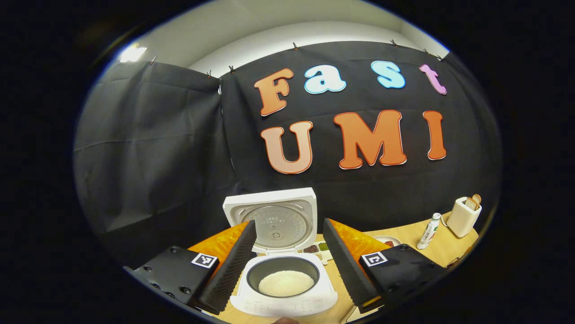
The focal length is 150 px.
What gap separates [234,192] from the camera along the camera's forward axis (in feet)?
3.293

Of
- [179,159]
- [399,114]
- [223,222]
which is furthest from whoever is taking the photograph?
[223,222]

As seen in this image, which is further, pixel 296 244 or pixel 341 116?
pixel 341 116

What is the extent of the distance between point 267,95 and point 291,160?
0.519 m

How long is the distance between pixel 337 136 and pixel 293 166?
320 millimetres

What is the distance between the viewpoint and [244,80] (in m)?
0.928

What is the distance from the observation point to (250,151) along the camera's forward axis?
97.7cm

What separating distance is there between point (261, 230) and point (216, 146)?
0.769m

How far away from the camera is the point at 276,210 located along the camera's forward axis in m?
0.348

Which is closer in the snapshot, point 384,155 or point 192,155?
point 384,155

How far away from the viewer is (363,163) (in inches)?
25.52

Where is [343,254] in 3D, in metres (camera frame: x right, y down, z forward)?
(0.040, 0.073, 0.078)

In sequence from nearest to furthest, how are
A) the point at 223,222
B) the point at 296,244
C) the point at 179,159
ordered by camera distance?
the point at 296,244 < the point at 179,159 < the point at 223,222

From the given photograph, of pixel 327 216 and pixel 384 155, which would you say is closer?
pixel 384 155

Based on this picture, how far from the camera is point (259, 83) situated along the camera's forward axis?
0.866m

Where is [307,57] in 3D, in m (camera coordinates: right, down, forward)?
(0.127, -0.774, 0.674)

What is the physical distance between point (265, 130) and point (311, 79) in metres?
0.466

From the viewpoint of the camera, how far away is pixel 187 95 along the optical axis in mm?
705

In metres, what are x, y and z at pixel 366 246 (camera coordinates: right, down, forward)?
(0.059, 0.071, 0.079)

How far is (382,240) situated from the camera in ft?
1.595

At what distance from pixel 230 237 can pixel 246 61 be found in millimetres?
1386

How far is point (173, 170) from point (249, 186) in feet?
1.912

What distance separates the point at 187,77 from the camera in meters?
0.672
